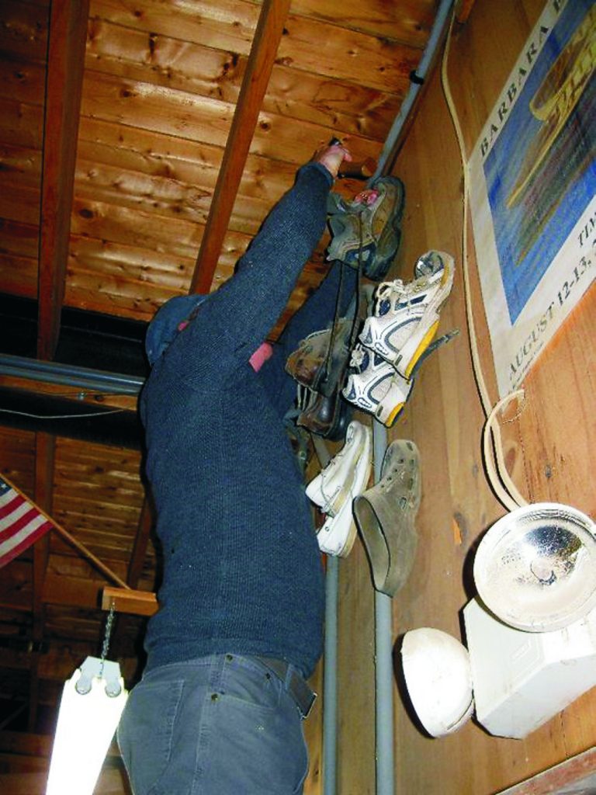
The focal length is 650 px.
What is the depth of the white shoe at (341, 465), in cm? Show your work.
Edge pixels: (366, 426), (317, 507)
Physical span across the line of sight ≈ 27.4 cm
Span in pixels = √((366 - 317)² + (507 - 426)²) = 95 px
Depth = focal length · physical span / span in pixels = 650 · 27.4 / 95 = 187.5 cm
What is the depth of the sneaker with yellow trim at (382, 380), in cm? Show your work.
Edge pixels: (349, 363), (407, 401)
Physical span across the line of sight ≈ 18.2 cm
Span in pixels = √((407 - 349)² + (401 - 363)²) = 69 px
Depth = focal length · physical span / span in pixels = 650 · 18.2 / 69 = 171.4 cm
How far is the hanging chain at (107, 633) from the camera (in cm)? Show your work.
Edge pixels: (113, 603), (101, 673)
Physical span across the line of sight ≈ 25.2 cm
Span in pixels = √((113 - 101)² + (673 - 603)²) = 71 px
Depth = focal length · physical span / span in pixels = 650 · 25.2 / 71 = 230.7 cm
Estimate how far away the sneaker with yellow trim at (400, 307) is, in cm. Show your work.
Edge pixels: (448, 253), (401, 376)
Physical span across the line of sight ≈ 31.9 cm
Span in pixels = √((448 - 401)² + (376 - 253)²) = 132 px
Depth = focal length · physical span / span in pixels = 650 · 31.9 / 132 = 157.1 cm
